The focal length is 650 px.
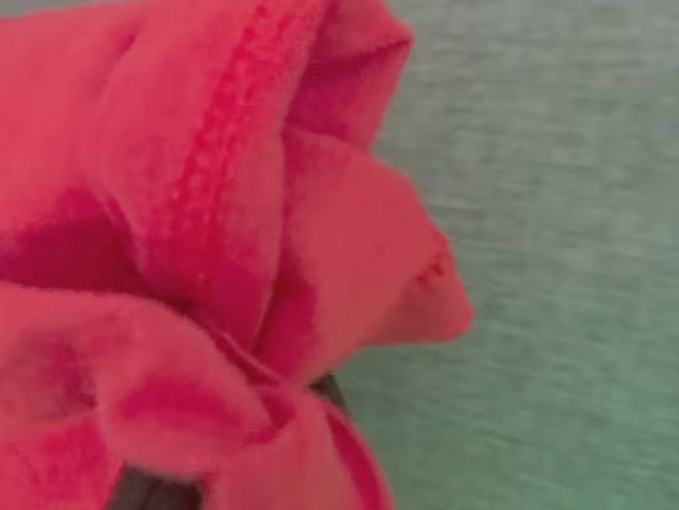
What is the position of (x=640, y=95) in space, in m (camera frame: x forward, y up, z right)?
(0.106, 0.025, 0.045)

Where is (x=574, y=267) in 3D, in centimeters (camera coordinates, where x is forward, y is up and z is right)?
(11.0, -0.2, 3.6)

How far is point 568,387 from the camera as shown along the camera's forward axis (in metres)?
0.113

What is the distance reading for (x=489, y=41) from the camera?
4.32 inches

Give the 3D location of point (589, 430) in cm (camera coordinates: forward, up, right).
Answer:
(11.3, -2.8, 3.9)

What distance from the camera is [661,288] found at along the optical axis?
4.25 inches

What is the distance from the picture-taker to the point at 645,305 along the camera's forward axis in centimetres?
10.9

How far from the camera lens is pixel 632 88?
10.6 centimetres

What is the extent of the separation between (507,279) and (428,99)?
0.107ft

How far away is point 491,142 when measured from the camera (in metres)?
0.111

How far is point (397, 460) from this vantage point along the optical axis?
0.399 feet

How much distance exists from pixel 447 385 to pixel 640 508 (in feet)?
0.111

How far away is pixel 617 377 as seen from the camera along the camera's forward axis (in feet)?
0.364

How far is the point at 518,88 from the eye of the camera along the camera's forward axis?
0.109 m
